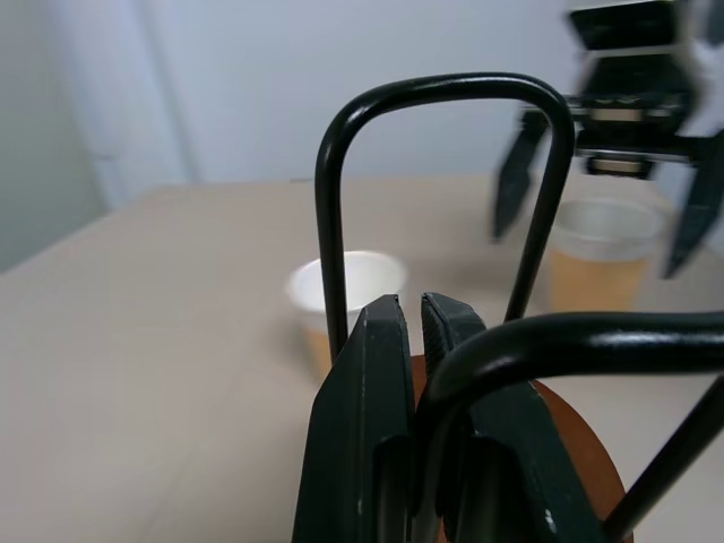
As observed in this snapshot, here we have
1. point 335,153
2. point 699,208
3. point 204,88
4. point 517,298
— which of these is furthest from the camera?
point 204,88

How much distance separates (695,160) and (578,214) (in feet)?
0.569

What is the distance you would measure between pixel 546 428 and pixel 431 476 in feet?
0.060

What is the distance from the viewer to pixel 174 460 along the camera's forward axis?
0.920 ft

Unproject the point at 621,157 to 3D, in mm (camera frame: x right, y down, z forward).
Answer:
(133, -59, 226)

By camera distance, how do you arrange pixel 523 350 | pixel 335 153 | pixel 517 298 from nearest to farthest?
pixel 523 350 → pixel 335 153 → pixel 517 298

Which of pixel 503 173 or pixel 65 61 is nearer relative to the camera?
pixel 503 173

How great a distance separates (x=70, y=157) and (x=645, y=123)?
999 mm

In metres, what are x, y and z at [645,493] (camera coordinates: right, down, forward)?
(0.056, 0.044, 0.086)

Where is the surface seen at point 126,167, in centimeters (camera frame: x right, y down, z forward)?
(-51.3, -22.9, 96.4)

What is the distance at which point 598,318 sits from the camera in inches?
2.41

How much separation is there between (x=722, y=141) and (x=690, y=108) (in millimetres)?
21

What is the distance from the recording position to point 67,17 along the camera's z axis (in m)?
0.831

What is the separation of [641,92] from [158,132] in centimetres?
90.7

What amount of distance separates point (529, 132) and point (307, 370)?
8.72 inches

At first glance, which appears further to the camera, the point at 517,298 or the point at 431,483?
the point at 517,298

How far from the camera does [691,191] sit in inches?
7.98

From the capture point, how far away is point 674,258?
0.197 m

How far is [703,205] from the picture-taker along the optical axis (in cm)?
19.8

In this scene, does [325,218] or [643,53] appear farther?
[643,53]

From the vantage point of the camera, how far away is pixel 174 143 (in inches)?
35.78

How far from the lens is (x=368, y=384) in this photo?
0.212 feet

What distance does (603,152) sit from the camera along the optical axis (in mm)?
228
